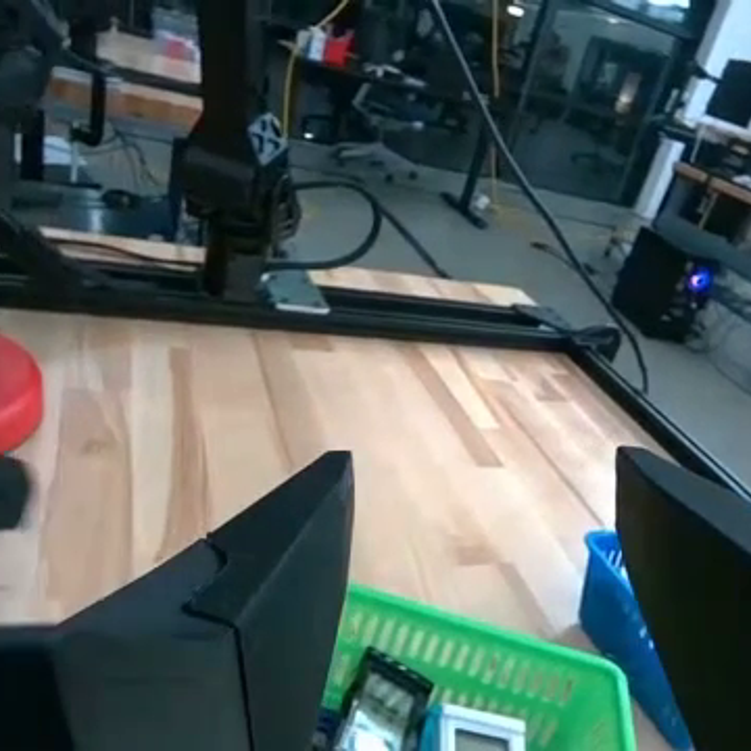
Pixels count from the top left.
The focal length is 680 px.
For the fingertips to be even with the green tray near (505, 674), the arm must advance 5 inches.
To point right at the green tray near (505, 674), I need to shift 1 inch right and 7 inches down.
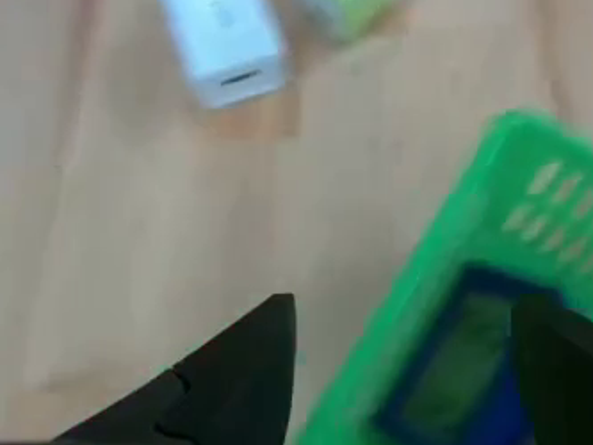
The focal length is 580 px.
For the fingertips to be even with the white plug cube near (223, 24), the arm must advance 5 inches.
